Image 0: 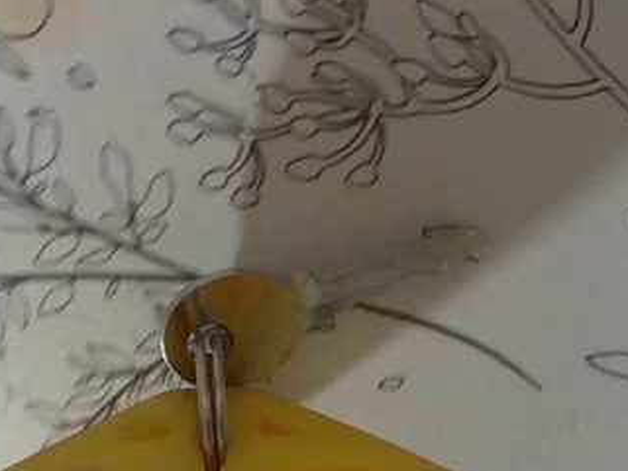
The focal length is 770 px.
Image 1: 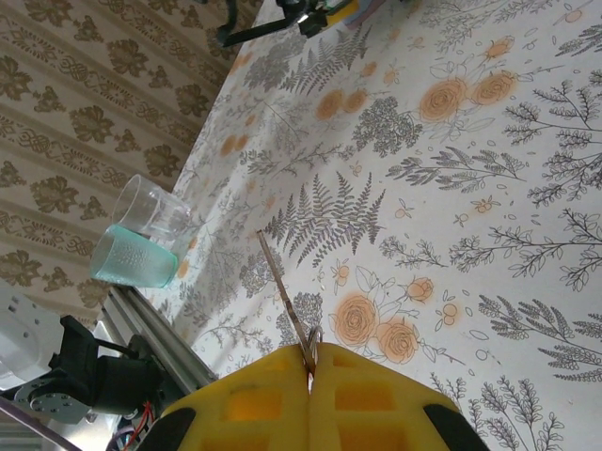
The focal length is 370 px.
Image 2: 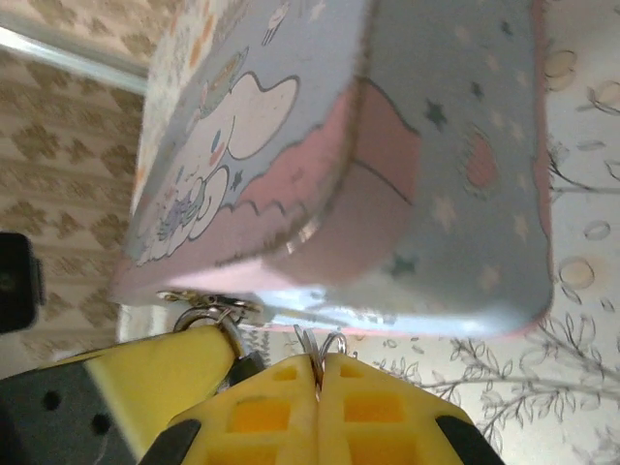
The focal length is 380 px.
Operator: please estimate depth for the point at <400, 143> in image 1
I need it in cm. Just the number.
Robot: 32.0
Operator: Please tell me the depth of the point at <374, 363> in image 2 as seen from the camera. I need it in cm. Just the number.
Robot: 17.2
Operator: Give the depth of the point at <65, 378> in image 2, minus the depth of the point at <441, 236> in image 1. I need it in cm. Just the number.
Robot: -14.9
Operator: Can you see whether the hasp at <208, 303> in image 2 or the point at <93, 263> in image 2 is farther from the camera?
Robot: point at <93, 263> in image 2
